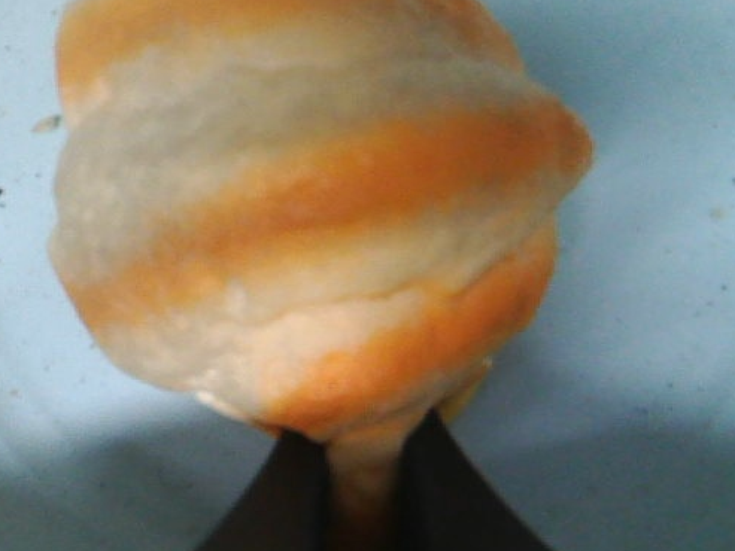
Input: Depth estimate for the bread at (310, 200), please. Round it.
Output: 9 centimetres
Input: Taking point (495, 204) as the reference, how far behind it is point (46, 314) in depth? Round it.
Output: 4 centimetres
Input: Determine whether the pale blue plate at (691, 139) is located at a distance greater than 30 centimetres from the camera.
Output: no
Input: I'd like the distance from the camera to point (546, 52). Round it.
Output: 15 centimetres
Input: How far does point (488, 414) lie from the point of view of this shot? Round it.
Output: 13 centimetres
